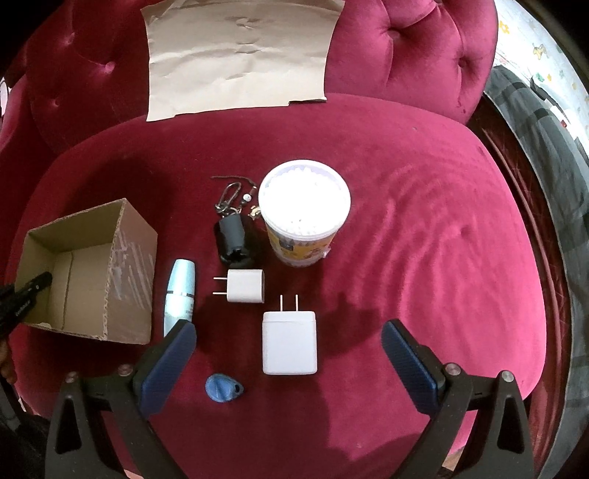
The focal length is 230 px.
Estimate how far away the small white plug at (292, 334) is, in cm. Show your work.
Physical size ≈ 4.2 cm
Edges: (262, 335), (316, 334)
Apparent size = √((316 - 262)² + (335 - 334)²) = 54 px
Depth = focal length · physical size / apparent size = 230 · 4.2 / 54 = 17.9 cm
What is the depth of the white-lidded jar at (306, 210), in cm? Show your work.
Physical size ≈ 5.9 cm
Edges: (266, 223), (350, 197)
Apparent size = √((350 - 266)² + (223 - 197)²) = 88 px
Depth = focal length · physical size / apparent size = 230 · 5.9 / 88 = 15.4 cm
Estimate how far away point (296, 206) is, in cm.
14.7
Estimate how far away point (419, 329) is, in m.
0.197
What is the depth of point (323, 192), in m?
0.149
